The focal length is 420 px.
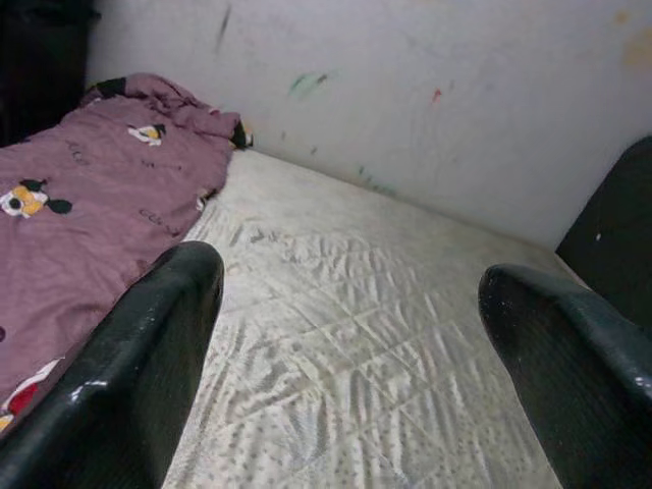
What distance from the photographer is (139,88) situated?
126.6cm

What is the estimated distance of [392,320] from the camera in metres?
0.826

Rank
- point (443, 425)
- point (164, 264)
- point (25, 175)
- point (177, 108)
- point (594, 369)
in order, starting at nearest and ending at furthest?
point (594, 369)
point (164, 264)
point (443, 425)
point (25, 175)
point (177, 108)

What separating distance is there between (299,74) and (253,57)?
153mm

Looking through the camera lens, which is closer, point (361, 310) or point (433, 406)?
point (433, 406)

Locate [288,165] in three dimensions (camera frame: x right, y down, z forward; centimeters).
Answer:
(-13.8, -26.2, 140.7)

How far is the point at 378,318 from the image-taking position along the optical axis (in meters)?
0.816

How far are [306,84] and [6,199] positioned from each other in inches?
35.74

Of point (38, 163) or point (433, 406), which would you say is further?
point (38, 163)

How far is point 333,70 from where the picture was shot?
1327 millimetres

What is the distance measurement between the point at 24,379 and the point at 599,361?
0.547m

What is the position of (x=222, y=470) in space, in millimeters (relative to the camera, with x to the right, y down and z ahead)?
(-120, 256, 461)

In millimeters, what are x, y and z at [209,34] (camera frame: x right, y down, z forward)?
(-373, -647, 1278)

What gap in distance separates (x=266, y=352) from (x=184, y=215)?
0.390m

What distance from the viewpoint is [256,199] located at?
1.091 meters

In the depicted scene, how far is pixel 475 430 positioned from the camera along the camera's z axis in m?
0.646

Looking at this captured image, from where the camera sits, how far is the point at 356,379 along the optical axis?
2.142 feet

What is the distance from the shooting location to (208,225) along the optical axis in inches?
35.42

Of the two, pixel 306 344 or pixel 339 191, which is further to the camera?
pixel 339 191

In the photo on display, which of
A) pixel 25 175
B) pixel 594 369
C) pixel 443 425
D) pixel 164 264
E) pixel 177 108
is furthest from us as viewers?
pixel 177 108

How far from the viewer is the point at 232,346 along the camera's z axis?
62.4 cm

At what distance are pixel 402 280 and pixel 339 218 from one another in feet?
0.940

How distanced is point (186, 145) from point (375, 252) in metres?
0.597
